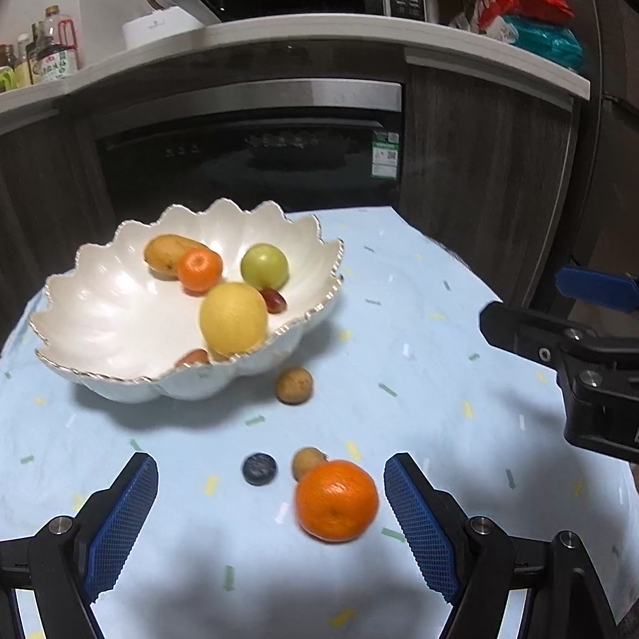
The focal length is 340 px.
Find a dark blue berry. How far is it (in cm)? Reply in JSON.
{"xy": [260, 469], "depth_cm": 19.9}
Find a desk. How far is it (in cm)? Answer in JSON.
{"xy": [413, 301], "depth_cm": 31.6}
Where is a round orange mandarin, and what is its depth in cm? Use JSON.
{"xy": [337, 500], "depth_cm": 15.3}
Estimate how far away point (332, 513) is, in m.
0.15
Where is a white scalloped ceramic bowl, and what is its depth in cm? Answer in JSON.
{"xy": [99, 317], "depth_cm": 31.1}
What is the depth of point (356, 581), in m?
0.15
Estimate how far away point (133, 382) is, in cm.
18.9
